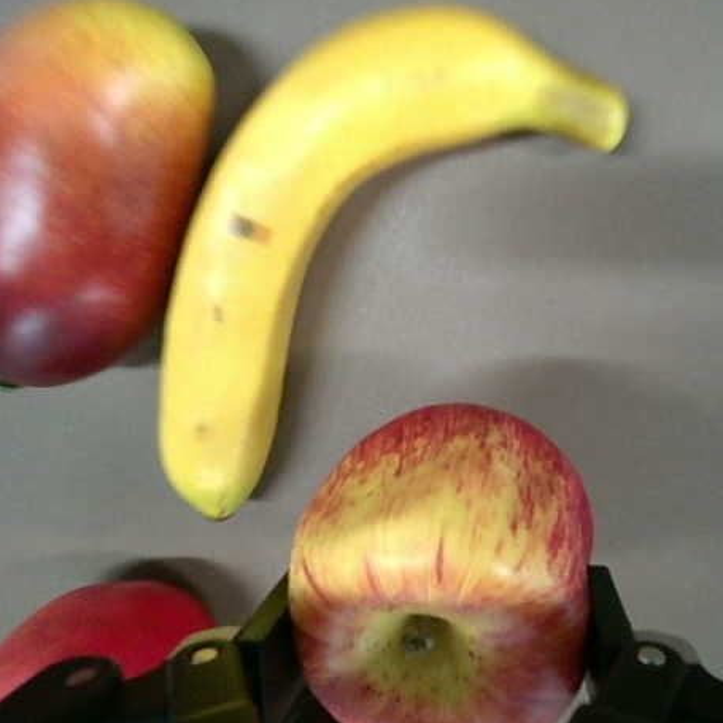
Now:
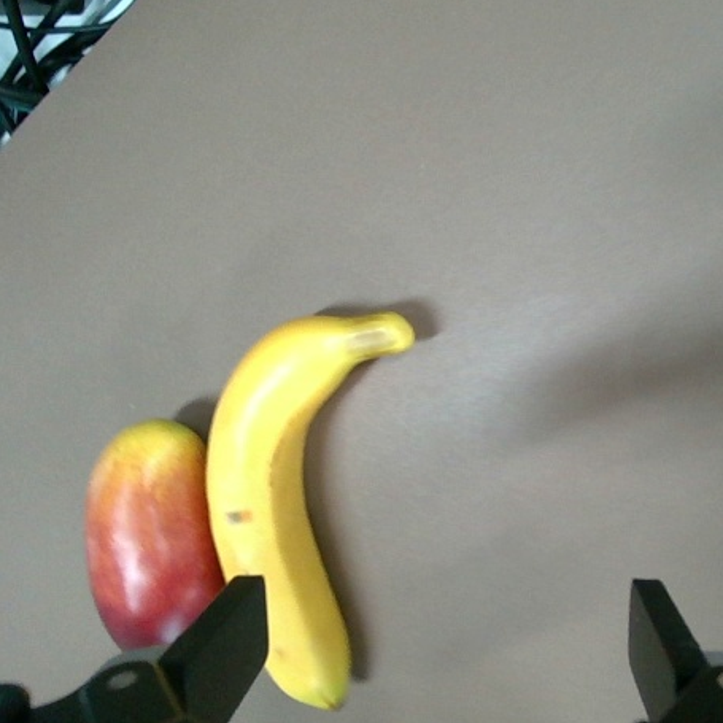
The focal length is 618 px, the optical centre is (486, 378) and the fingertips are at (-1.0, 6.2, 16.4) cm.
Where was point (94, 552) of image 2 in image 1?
out of view
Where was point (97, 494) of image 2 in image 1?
[26, 66]
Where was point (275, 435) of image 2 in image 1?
[367, 152]
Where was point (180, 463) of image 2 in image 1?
[186, 104]
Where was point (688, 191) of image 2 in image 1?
out of view
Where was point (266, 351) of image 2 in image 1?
[431, 31]
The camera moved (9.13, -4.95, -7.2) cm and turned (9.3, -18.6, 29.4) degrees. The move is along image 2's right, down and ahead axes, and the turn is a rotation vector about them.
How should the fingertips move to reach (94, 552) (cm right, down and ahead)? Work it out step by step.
Same point in image 1: out of view, so can't triangulate
Depth by eye: about 27.3 cm
Right of the camera: about -17.5 cm
Down from the camera: about 7.8 cm
From the fingertips = (right, down, depth) - fingertips = (-17.5, 7.8, 27.3) - (-1.0, 6.2, 16.4) = (-16.5, 1.6, 10.9) cm
Would the fingertips close on that exact spot? no
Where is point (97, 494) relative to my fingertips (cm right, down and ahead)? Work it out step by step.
Same point in image 1: (26, 66)
Lens distortion: small
Corrected for the turn = (26, 66) rotated by (-9.3, 18.6, -29.4) degrees = (240, 385)
Parallax in x = 240 - 97 = 143 px
Pixels from centre = 240 - 486 = -246 px
Depth = (focal length * move right - pixels from centre * move ahead) / parallax = (618 * 9.13 - (-246) * (-7.2)) / 143 = (5642.34 - 1771.2) / 143 = 3871.14 / 143 = 27.1 cm
Right of the camera: about -17.3 cm
Down from the camera: about 5.2 cm
From the fingertips = (right, down, depth) - fingertips = (-17.3, 5.2, 27.1) - (-1.0, 6.2, 16.4) = (-16.3, -1.0, 10.7) cm
Would the fingertips close on that exact spot? no
